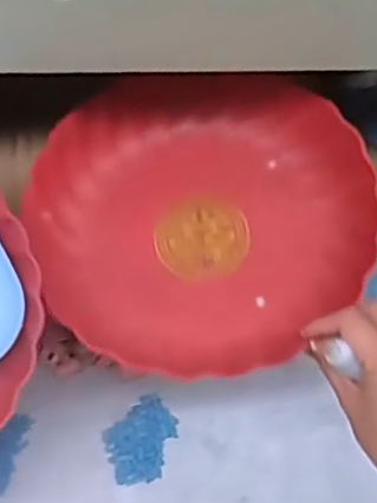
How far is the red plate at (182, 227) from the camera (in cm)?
51.7
